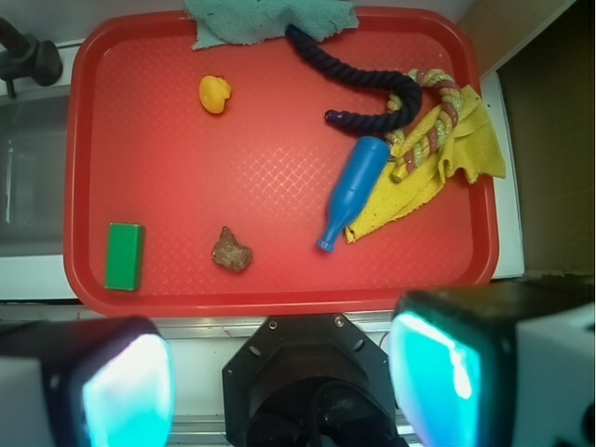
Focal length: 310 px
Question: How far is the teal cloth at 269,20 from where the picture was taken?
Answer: 28.4 centimeters.

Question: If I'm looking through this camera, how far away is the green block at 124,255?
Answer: 27.7 centimeters.

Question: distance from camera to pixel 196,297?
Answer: 28.5 centimeters.

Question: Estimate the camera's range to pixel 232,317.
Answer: 28.8 centimeters.

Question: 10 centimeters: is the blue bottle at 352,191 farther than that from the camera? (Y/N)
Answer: Y.

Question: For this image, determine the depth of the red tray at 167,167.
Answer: 29.7 centimeters.

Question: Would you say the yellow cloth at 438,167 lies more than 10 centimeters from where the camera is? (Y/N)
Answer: Y.

